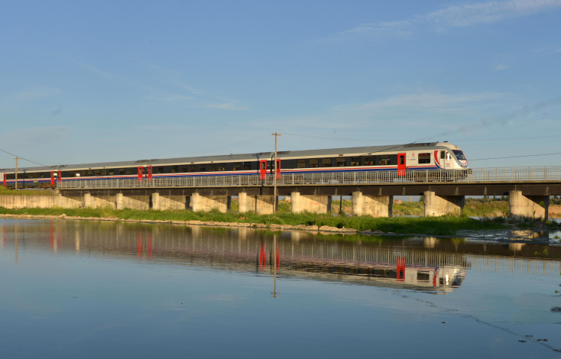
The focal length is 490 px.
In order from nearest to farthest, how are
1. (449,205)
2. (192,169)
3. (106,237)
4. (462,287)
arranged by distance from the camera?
1. (462,287)
2. (106,237)
3. (449,205)
4. (192,169)

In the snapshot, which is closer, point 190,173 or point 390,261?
point 390,261

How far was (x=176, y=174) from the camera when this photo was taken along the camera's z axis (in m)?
70.2

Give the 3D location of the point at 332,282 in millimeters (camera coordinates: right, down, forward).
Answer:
(1808, 3630, 17069)

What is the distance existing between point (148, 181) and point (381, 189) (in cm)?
3797

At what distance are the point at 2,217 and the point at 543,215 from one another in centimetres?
7340

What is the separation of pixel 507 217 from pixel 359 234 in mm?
14457

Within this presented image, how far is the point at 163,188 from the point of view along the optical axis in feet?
228

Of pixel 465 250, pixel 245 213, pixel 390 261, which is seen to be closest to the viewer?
pixel 390 261

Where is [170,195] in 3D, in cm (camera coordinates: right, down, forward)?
(-1593, 239, 7055)

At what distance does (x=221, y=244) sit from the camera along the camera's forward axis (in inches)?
1256

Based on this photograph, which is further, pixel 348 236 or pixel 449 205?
pixel 449 205

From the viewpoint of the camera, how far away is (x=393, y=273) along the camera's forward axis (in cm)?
1938

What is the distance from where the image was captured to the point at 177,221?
58.3 meters

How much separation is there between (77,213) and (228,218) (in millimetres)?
30274

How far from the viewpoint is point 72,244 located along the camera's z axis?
3188cm

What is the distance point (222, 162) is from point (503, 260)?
46.3 m

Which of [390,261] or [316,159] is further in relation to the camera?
[316,159]

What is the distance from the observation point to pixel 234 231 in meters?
44.0

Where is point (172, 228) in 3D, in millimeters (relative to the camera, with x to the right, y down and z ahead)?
(-11012, 4939, 49456)

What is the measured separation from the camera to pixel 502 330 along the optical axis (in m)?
11.2

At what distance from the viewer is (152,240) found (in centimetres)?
3412

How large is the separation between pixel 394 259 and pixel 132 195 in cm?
5828
